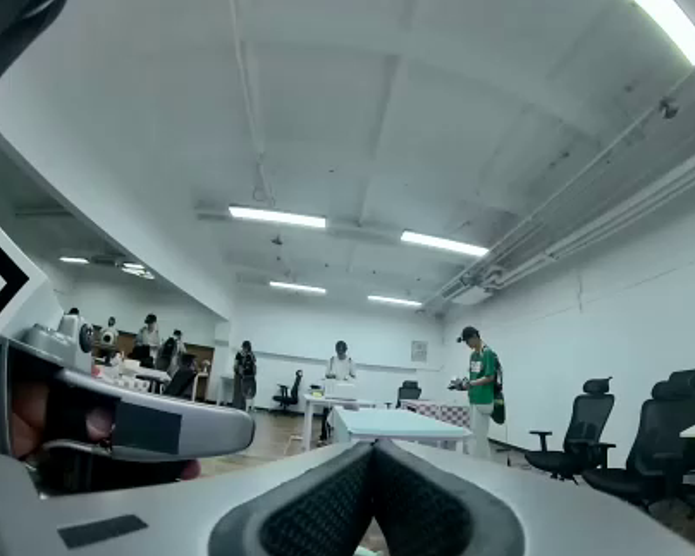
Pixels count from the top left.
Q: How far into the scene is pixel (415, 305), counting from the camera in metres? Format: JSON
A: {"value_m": 5.94}
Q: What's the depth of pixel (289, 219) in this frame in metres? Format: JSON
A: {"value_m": 3.90}
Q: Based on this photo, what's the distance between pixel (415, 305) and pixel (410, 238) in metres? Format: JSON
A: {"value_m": 3.09}
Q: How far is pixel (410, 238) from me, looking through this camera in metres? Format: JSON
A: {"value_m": 3.19}
